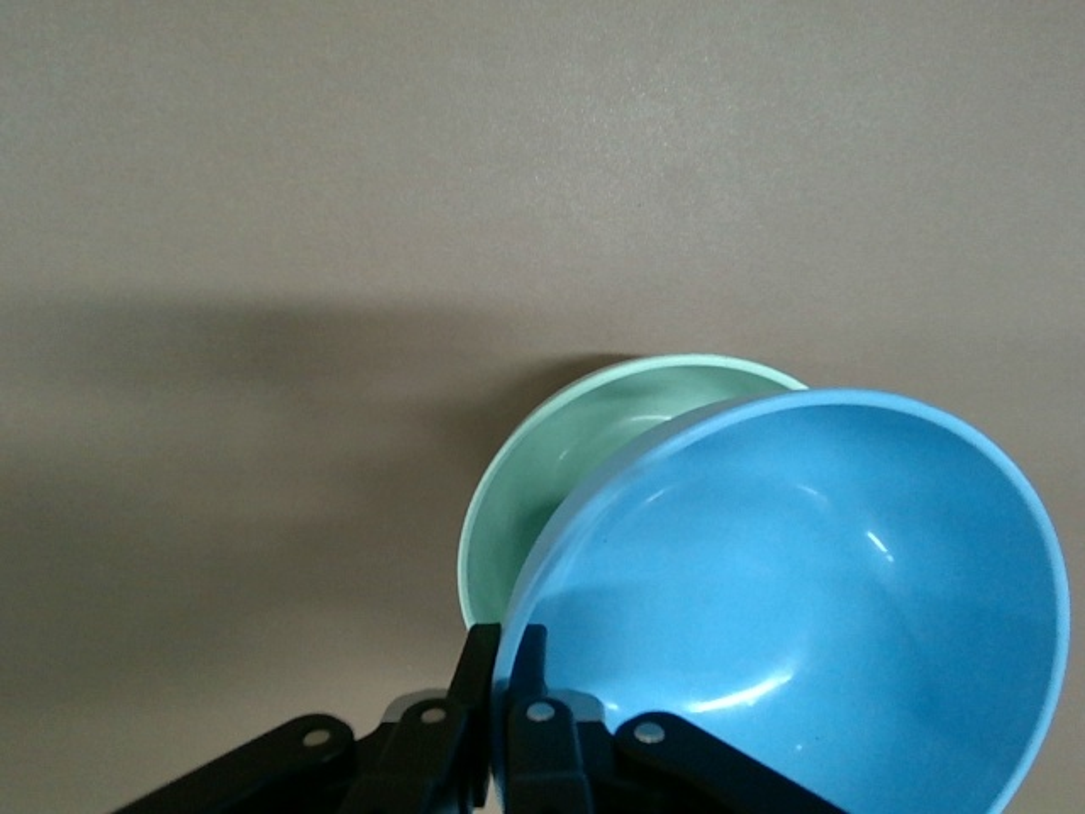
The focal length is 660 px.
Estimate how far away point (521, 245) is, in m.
0.226
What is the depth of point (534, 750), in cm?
10.3
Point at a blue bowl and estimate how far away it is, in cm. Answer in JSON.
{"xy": [819, 575], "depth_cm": 16.1}
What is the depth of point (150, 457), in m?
0.232
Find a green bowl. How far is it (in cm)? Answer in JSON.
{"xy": [589, 419], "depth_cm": 22.3}
